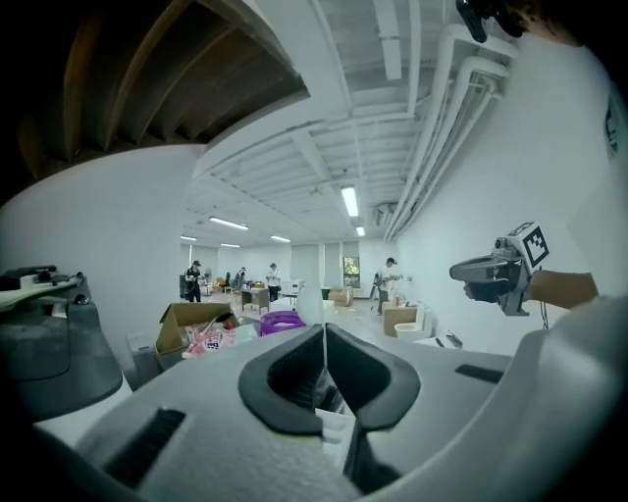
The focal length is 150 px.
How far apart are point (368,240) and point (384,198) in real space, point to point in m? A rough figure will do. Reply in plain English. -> Point (384,198) lies at a distance from point (368,240) of about 2.6 meters.
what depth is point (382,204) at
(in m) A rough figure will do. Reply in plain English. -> From where the picture was taken, point (382,204) is about 3.2 meters away.
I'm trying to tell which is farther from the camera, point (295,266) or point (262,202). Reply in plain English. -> Of point (295,266) and point (262,202), the one sitting further away is point (295,266).
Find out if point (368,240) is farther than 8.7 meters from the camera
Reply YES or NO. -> NO
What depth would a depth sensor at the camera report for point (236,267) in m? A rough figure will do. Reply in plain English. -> Point (236,267) has a depth from the camera of 5.6 meters.
